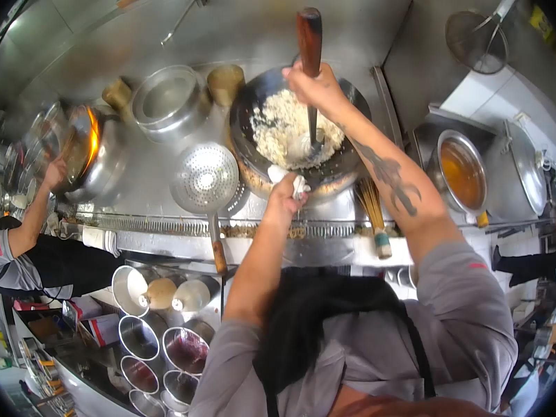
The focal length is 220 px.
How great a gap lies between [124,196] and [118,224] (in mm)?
131

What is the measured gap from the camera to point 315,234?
2.484 ft

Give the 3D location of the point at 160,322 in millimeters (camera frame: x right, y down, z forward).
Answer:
(-432, 427, 631)

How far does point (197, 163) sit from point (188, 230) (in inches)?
10.04

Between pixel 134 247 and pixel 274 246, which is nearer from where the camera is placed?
pixel 274 246

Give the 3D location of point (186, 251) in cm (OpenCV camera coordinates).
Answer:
(-32.0, 15.4, 69.6)

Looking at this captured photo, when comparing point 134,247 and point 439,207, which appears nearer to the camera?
point 439,207

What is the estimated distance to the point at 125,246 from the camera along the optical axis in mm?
678

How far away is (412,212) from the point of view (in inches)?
11.70

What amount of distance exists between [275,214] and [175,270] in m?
0.465

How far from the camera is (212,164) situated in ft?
2.449

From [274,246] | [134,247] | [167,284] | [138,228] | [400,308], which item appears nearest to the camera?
[400,308]

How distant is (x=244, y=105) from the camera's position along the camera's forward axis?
0.649 meters

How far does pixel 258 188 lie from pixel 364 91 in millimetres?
711

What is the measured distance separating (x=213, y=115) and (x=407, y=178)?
2.762 ft

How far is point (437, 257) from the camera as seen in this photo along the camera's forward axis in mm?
222

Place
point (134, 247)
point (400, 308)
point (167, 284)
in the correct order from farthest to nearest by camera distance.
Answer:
point (134, 247), point (167, 284), point (400, 308)

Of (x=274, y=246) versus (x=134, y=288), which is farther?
(x=134, y=288)

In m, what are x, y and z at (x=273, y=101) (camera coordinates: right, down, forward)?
(-0.014, -0.376, 0.696)

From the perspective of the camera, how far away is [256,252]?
0.422 m

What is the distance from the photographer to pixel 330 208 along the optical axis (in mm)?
943

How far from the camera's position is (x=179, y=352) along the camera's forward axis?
56.9 cm

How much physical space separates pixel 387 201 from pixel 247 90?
585 millimetres
